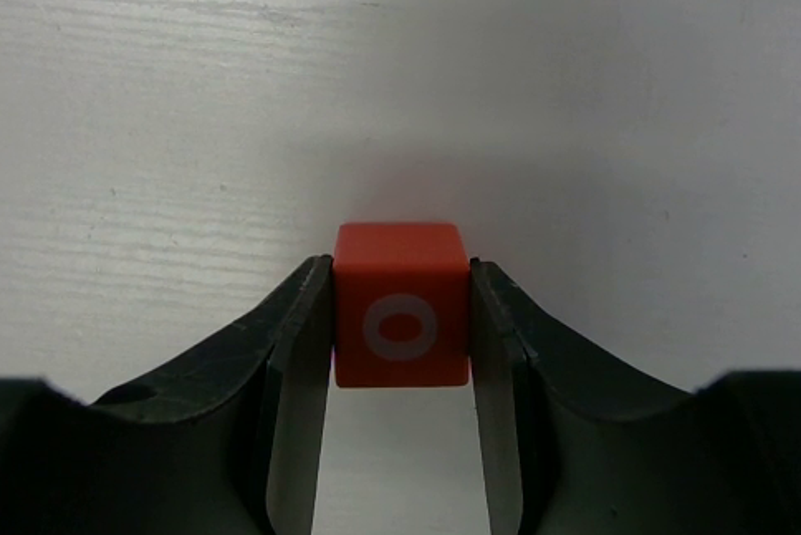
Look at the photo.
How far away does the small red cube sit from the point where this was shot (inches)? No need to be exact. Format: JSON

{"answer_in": 5}

